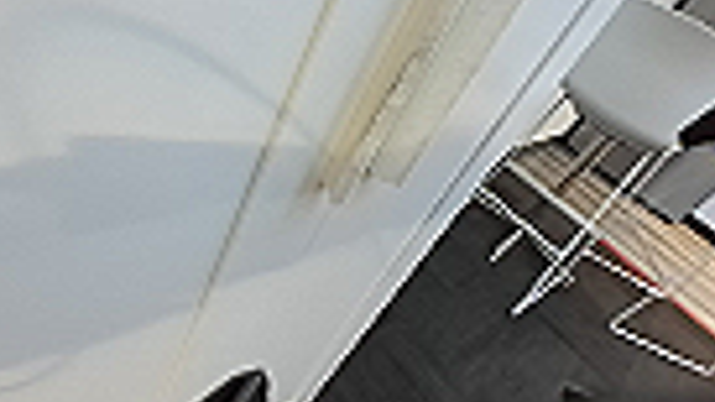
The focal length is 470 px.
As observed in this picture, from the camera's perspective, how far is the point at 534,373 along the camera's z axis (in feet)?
5.58

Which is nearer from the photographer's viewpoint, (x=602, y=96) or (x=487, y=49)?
(x=487, y=49)

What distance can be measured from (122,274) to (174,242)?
0.04 meters

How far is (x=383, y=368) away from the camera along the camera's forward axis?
1420mm

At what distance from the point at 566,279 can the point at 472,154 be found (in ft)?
6.22

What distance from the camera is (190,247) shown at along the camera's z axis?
1.095 feet

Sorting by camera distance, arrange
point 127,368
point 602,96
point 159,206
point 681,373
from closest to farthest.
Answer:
point 159,206
point 127,368
point 602,96
point 681,373

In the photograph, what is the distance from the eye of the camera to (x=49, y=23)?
6.57 inches

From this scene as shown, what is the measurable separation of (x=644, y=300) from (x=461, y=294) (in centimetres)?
111.6

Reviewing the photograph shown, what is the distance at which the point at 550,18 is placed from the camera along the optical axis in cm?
48.6

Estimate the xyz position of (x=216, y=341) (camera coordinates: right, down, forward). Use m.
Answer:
(-0.151, 0.151, 0.492)

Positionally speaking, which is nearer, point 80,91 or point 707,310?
point 80,91

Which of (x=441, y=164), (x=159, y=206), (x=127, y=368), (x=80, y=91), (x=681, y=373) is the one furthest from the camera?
(x=681, y=373)

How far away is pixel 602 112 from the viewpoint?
5.334 feet

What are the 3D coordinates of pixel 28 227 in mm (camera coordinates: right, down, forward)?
(-164, 13, 222)

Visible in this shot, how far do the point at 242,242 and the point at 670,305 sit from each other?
2.80m

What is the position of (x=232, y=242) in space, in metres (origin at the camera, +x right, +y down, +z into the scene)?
(-0.101, 0.033, 0.369)

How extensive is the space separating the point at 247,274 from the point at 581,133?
3.71 meters

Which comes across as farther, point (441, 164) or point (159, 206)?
point (441, 164)

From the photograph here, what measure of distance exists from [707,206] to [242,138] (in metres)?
4.10

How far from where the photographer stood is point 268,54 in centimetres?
25.2

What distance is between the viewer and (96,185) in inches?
9.21

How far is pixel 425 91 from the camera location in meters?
0.36
